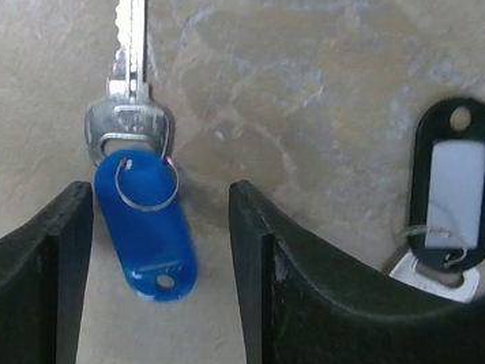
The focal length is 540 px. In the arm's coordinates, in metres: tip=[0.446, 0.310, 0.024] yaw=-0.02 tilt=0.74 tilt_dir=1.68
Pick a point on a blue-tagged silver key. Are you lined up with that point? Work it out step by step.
Blue-tagged silver key: pixel (143, 239)
Going straight down, the gripper lands at: (160, 192)
Offset right in the picture ~ -0.005 m
Offset up in the picture ~ -0.014 m
Picture right, in the arm's axes = (cos(yaw), sin(yaw)) = (cos(-0.02), sin(-0.02)) = (1.000, -0.020)
Picture up, in the arm's axes = (-sin(yaw), cos(yaw)) = (0.020, 1.000)
Move = offset right * picture right + offset up * picture up = -0.005 * (1.000, -0.020) + (-0.014) * (0.020, 1.000) = (-0.005, -0.014) m
Target = tip + move = (0.446, 0.310) + (-0.005, -0.014) = (0.441, 0.296) m
Length of the move = sqrt((-0.005)**2 + (-0.014)**2) = 0.015 m
Lined up (within 0.02 m)? 0.015 < 0.02, so yes
